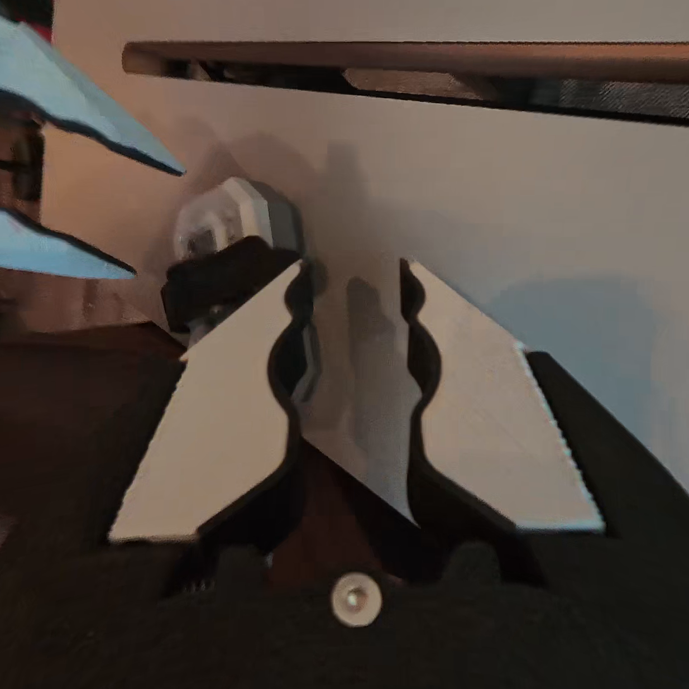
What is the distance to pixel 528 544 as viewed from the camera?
0.063 m

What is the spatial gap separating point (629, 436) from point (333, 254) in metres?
0.145

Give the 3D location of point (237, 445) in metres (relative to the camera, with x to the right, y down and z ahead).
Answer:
(-0.017, 0.016, 0.077)

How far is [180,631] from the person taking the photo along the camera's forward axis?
0.052 meters

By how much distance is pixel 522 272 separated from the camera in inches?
5.72

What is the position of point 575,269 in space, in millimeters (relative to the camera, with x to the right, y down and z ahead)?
(72, -24, 135)

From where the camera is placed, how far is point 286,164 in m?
0.213

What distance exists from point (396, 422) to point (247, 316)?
0.320 feet

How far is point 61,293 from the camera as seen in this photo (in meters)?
2.509

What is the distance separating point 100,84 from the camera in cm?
33.7

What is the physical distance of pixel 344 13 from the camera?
181mm

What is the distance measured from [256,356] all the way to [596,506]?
6.6 cm

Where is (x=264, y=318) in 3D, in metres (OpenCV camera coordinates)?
(-0.018, -0.007, 0.107)

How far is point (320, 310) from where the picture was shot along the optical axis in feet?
0.683

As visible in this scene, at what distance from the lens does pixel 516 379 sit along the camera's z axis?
89 millimetres

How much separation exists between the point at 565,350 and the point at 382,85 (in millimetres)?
133
